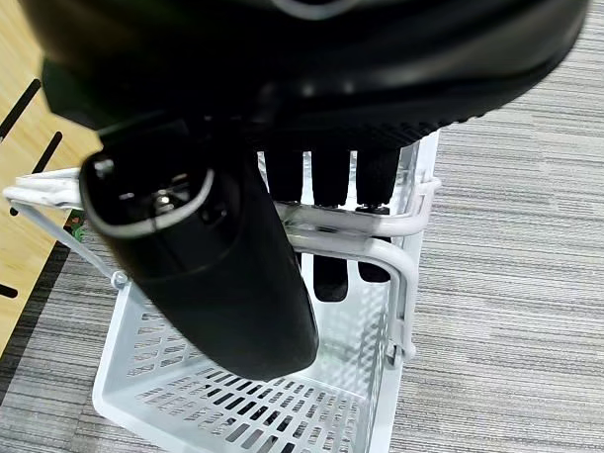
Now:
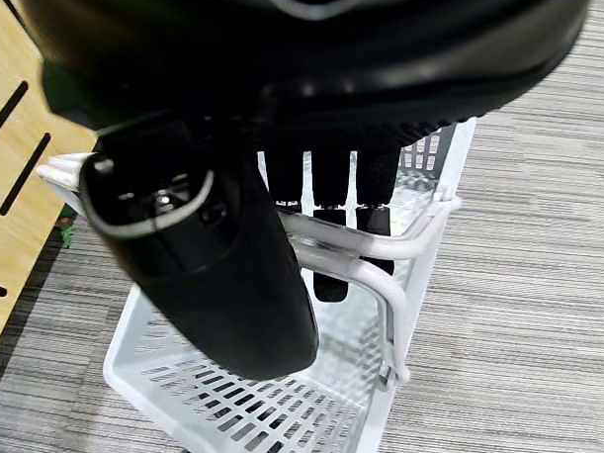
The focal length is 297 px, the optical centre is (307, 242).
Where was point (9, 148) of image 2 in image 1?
[20, 147]
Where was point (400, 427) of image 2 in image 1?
[415, 434]
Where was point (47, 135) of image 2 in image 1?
[57, 133]
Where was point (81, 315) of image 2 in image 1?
[91, 316]
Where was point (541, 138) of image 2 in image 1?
[559, 136]
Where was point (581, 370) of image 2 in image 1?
[602, 375]
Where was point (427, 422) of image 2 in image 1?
[444, 429]
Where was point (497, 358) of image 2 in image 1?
[515, 363]
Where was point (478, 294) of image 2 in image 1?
[496, 297]
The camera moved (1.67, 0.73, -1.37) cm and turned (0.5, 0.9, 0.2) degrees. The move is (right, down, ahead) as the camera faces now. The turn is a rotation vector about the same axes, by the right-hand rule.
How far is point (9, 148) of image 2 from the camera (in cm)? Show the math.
In image 1: (20, 147)
Lens distortion: small
Corrected for the turn = (20, 147) rotated by (-0.5, -0.9, -0.2) degrees = (11, 149)
Disparity in x = 11 − 9 = 2 px, too small to triangulate
Depth by eye ≈ 54.3 cm
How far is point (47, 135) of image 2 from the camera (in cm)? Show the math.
In image 1: (57, 133)
Lens distortion: small
Corrected for the turn = (57, 133) rotated by (-0.5, -0.9, -0.2) degrees = (49, 135)
Disparity in x = 49 − 47 = 2 px, too small to triangulate
Depth by eye ≈ 62.3 cm
